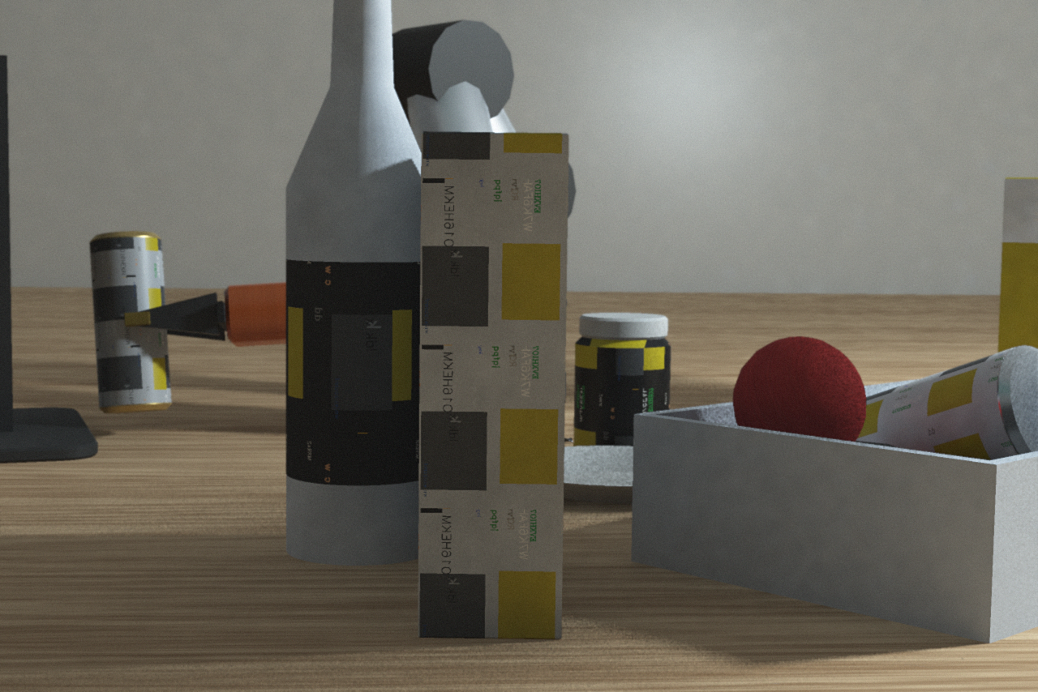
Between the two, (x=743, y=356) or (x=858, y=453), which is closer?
(x=858, y=453)

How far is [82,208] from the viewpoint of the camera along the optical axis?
320.2 centimetres

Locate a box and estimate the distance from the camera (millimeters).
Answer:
[492, 384], 645 millimeters

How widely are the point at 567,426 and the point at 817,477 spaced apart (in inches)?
22.71

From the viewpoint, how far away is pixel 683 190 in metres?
3.289

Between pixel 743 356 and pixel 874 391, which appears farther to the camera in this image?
pixel 743 356

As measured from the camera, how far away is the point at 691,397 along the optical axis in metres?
1.491

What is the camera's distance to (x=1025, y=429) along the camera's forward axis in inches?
31.60

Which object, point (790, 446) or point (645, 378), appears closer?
point (790, 446)

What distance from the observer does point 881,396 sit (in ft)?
2.882

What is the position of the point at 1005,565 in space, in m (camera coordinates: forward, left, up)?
(0.662, -0.203, -0.092)

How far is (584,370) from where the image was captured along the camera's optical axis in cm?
110.6

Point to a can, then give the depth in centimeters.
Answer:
(120, 345), 117.1 centimeters

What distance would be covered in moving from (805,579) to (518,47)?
8.587 ft

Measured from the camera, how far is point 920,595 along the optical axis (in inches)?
26.77

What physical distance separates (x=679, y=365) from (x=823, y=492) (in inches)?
42.25

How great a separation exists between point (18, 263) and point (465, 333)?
2.748 m

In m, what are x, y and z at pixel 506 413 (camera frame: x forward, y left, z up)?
(0.646, 0.005, -0.028)

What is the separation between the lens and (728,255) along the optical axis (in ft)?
10.853
